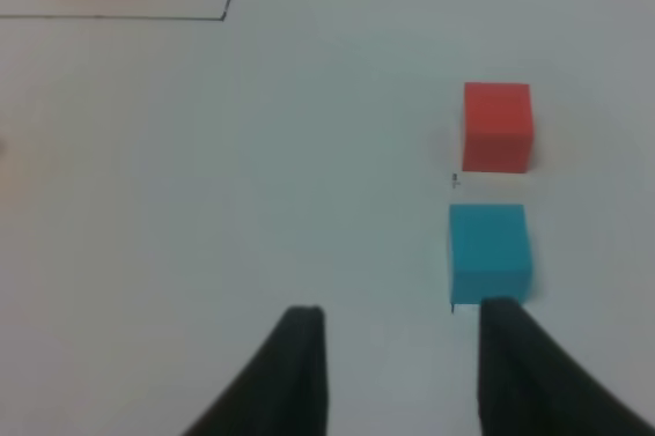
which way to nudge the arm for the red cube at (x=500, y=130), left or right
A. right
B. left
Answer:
A
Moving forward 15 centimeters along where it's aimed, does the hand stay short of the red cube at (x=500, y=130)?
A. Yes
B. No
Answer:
A
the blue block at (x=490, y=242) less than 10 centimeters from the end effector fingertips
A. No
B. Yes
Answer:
A
